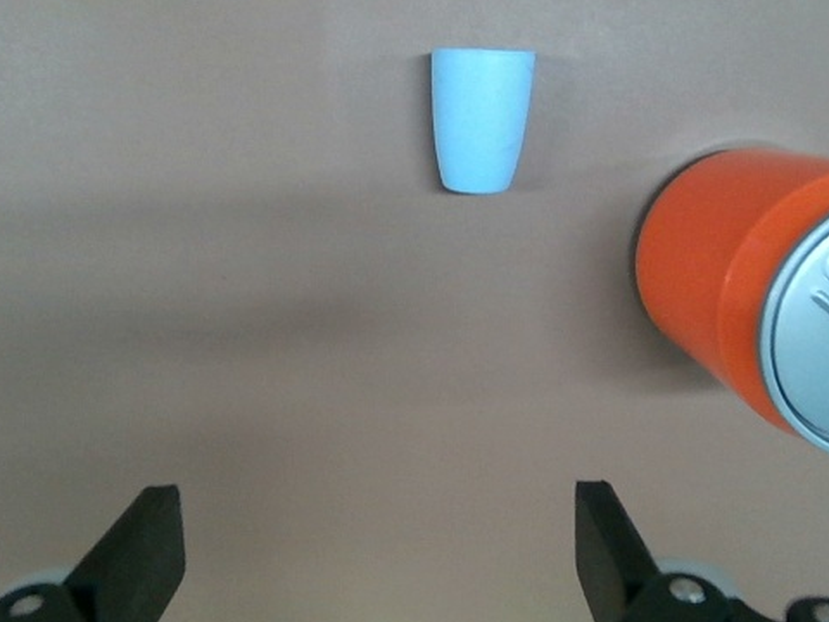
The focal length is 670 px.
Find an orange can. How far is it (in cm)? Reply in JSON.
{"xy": [809, 277], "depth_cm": 37.1}
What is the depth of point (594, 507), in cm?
15.3
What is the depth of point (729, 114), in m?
0.55
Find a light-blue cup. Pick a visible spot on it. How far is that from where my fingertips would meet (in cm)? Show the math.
Where the fingertips would meet: pixel (380, 493), depth ≈ 16.4 cm
Light-blue cup: pixel (479, 83), depth ≈ 47.4 cm
Ahead = object depth - fingertip depth = 47.4 - 16.4 = 31.0 cm
Right of the fingertips ≈ 5.0 cm
Down from the fingertips ≈ -17.7 cm
Total distance = √(ahead² + right² + down²) = √(31.0² + 5.0² + (-17.7)²) = 36.0 cm
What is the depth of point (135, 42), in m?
0.53
